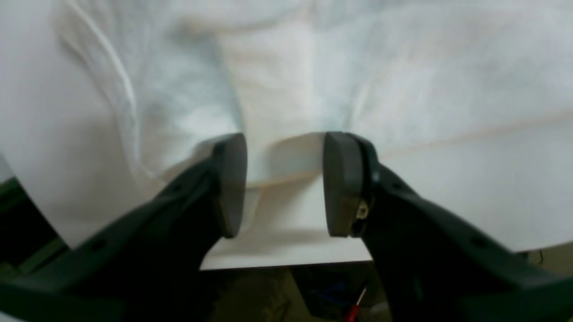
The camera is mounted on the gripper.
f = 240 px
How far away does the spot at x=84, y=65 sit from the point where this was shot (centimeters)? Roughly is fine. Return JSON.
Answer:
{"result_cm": 16}
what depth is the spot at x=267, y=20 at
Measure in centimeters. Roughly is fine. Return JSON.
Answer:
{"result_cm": 11}
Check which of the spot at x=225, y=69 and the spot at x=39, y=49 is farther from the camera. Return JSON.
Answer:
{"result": "spot at x=39, y=49"}
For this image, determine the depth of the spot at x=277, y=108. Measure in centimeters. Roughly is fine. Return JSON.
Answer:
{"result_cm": 13}
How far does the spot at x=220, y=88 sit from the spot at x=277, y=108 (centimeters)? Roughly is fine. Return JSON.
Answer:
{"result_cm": 3}
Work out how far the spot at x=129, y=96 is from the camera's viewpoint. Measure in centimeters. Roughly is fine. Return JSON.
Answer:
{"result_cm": 14}
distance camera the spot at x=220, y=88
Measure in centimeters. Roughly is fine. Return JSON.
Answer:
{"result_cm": 13}
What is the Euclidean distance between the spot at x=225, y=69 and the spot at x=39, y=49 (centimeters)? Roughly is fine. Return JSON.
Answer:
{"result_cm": 15}
